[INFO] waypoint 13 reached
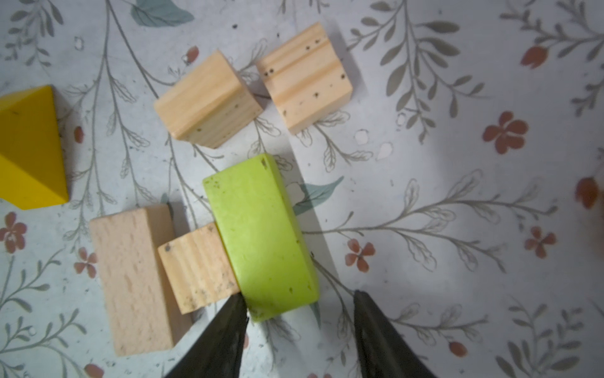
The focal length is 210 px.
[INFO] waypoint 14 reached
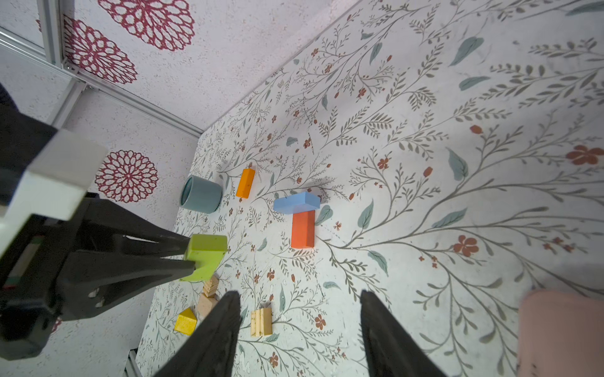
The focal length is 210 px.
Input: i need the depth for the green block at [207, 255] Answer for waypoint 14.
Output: about 7.1 inches
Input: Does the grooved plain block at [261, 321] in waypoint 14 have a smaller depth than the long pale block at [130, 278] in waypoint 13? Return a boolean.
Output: false
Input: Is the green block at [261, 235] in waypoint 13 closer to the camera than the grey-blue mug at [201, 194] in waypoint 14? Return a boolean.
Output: true
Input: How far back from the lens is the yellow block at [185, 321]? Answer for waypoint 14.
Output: about 16.8 inches
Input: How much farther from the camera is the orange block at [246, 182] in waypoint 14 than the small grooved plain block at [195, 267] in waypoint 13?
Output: 13.4 inches
